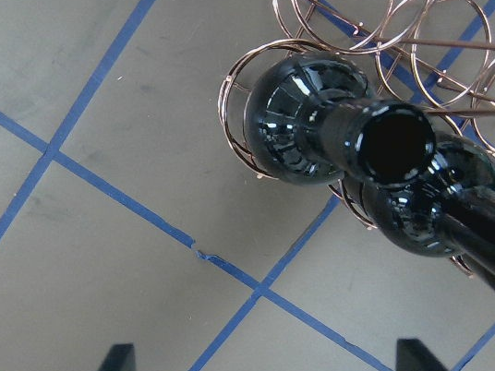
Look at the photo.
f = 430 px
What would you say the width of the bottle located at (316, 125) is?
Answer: 75 mm.
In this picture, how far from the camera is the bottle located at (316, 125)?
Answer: 232 mm.
